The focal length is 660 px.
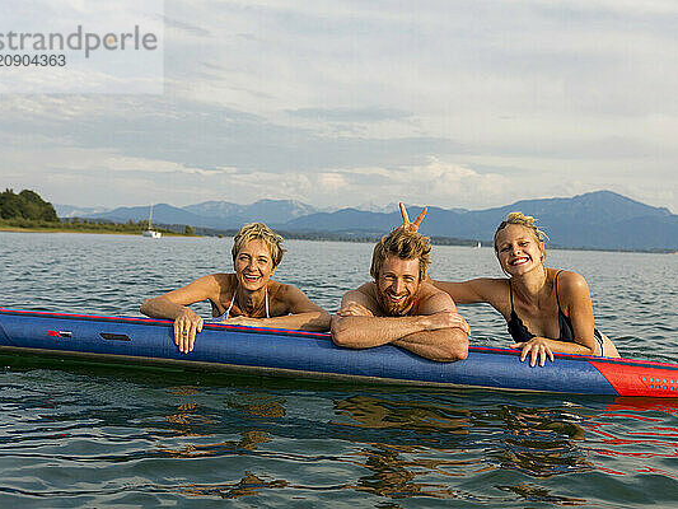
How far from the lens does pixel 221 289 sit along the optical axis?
22.9 ft

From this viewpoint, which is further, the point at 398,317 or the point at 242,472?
the point at 398,317

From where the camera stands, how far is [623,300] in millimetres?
19396

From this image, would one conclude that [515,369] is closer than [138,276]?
Yes

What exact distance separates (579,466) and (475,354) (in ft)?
5.72

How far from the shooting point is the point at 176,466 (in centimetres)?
439

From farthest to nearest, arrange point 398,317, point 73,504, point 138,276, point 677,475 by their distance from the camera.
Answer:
1. point 138,276
2. point 398,317
3. point 677,475
4. point 73,504

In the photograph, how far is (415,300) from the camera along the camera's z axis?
6017 mm

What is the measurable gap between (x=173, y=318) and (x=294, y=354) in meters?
1.27

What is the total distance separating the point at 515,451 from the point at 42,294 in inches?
500

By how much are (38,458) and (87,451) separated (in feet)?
1.00

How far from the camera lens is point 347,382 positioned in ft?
20.9

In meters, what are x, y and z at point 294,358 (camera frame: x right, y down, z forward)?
(-0.42, 0.99, 6.34)

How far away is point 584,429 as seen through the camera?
549cm

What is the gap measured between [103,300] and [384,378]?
31.2 ft

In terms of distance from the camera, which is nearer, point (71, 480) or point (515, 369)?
point (71, 480)

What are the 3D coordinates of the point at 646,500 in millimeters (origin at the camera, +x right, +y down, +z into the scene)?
(1937, 1550, 4126)

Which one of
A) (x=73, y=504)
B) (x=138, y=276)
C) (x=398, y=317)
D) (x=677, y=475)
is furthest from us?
(x=138, y=276)

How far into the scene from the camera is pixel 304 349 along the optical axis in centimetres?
633

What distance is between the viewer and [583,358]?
6258mm

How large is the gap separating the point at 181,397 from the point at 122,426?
951mm

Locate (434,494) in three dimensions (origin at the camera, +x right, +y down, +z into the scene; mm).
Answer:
(587, 1474, 4058)

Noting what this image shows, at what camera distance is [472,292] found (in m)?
6.68
